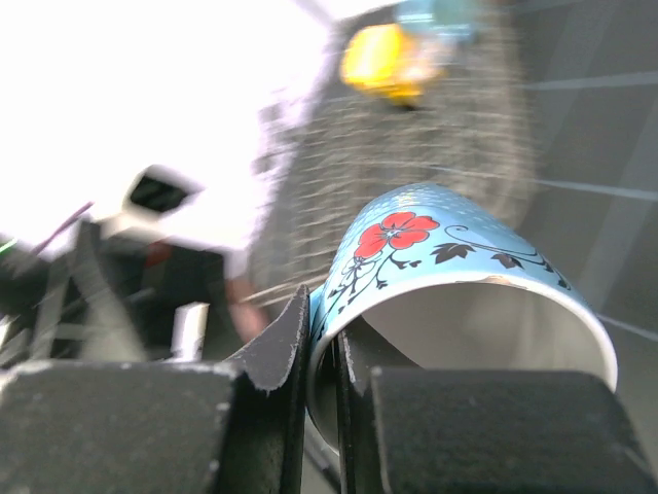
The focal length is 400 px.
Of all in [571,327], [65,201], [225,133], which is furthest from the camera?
[225,133]

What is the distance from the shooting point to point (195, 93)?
0.772m

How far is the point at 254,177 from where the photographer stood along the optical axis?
34.43 inches

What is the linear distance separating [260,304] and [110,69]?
495 millimetres

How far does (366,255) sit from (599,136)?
38.3cm

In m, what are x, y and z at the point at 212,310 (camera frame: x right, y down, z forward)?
(-0.093, 0.050, 0.316)

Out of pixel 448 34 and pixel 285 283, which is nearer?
pixel 448 34

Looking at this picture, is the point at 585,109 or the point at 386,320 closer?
the point at 386,320

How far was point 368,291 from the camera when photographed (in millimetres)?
100

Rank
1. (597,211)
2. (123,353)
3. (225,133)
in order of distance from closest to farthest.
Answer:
(123,353) → (597,211) → (225,133)

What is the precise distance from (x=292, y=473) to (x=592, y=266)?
367 millimetres

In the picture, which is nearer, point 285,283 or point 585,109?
point 585,109

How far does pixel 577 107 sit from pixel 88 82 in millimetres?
738

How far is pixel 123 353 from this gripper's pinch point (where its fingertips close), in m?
0.139

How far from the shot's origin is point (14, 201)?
68.0cm

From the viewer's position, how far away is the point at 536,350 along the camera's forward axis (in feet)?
0.444

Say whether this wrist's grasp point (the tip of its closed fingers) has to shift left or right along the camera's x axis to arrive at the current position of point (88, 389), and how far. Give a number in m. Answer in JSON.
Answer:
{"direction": "left", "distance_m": 0.017}

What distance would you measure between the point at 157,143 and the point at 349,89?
382 mm

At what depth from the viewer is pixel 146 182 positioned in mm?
307

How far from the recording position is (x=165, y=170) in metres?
0.313

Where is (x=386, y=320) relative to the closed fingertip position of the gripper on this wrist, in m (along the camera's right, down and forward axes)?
(0.026, 0.012, 0.016)

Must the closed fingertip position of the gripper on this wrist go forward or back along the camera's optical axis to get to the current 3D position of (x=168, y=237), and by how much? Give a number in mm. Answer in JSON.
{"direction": "forward", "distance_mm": 162}

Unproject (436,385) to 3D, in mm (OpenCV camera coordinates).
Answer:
(9, 11, 33)

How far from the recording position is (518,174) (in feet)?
1.418

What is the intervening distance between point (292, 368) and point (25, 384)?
0.165ft

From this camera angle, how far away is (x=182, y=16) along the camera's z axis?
72.8 cm

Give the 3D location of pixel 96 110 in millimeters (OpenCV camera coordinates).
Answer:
(-412, -239, 701)
